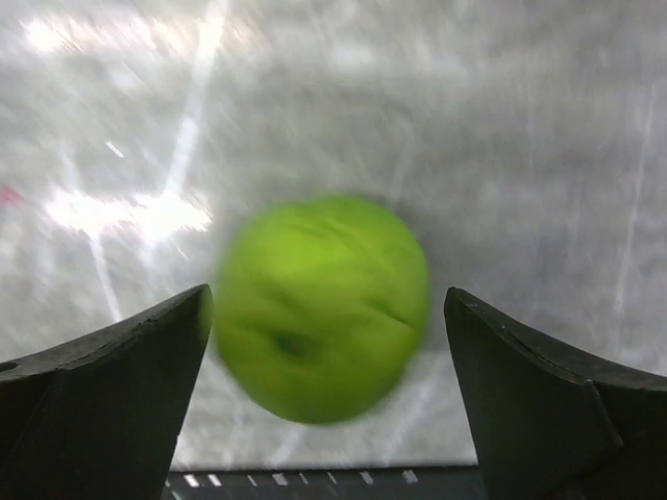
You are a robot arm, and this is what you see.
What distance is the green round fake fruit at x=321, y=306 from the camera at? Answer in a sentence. From the viewpoint of this photo, the green round fake fruit at x=321, y=306 is 0.133 m away.
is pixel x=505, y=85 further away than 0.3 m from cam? No
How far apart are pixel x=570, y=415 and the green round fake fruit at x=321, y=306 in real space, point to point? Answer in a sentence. The actual distance between pixel x=570, y=415 and the green round fake fruit at x=321, y=306 is close to 0.080 m.
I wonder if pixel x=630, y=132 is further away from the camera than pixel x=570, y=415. Yes
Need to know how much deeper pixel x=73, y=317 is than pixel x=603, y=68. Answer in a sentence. The depth of pixel x=73, y=317 exceeds that of pixel x=603, y=68 by 0.026 m.
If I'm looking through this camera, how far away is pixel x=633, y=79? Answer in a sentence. Relative to the camera, pixel x=633, y=79 sits at a depth of 0.139 m.
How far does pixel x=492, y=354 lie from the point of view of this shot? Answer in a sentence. From the viewpoint of this photo, pixel x=492, y=354 is 0.104 m away.
